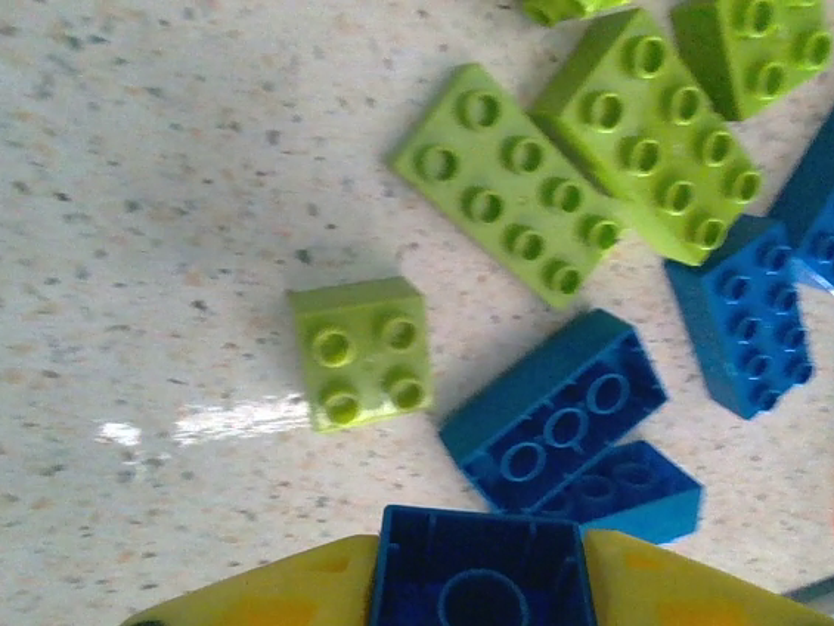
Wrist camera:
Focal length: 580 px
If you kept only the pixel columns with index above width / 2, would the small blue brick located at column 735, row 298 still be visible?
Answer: yes
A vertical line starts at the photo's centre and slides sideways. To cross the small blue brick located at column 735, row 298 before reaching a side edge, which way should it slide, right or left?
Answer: right
